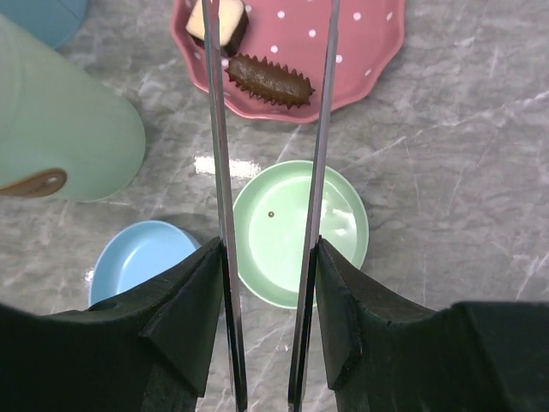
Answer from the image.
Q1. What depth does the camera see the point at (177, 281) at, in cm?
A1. ~9.4 cm

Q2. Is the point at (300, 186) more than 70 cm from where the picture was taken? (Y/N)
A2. N

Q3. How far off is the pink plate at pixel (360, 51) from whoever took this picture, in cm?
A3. ~28.6 cm

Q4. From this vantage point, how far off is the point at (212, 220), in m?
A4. ~0.296 m

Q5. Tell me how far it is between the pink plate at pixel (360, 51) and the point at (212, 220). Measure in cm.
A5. ~19.3 cm

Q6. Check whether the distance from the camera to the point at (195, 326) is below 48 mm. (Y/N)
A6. N

